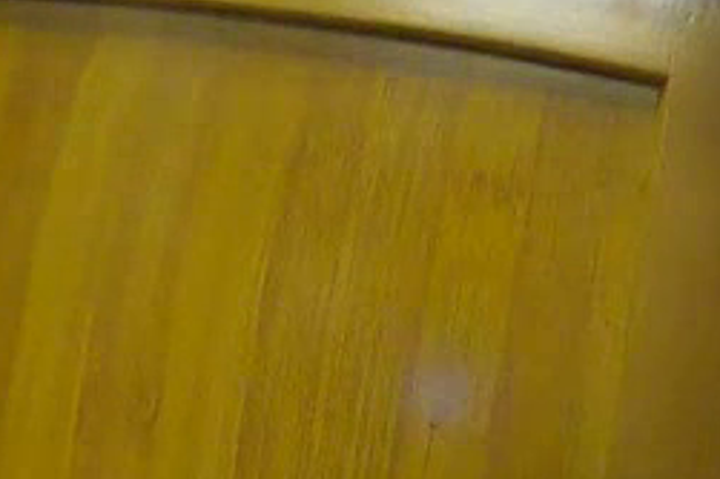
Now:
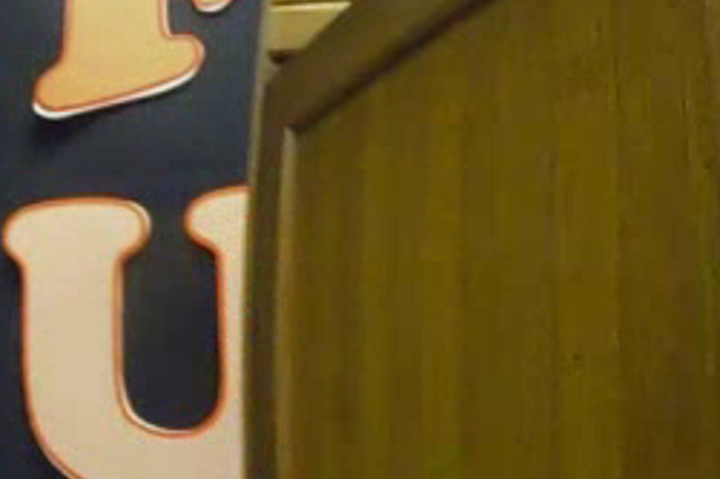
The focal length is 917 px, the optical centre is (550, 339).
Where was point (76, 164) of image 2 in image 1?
out of view
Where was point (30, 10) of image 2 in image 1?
out of view
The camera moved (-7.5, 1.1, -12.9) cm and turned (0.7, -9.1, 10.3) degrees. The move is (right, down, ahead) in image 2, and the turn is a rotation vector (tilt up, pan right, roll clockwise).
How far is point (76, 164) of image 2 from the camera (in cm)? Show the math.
Match in image 1: out of view, so can't triangulate
Depth by eye ≈ 74.5 cm
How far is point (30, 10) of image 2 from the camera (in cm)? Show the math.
Match in image 1: out of view, so can't triangulate
Depth by eye ≈ 75.0 cm
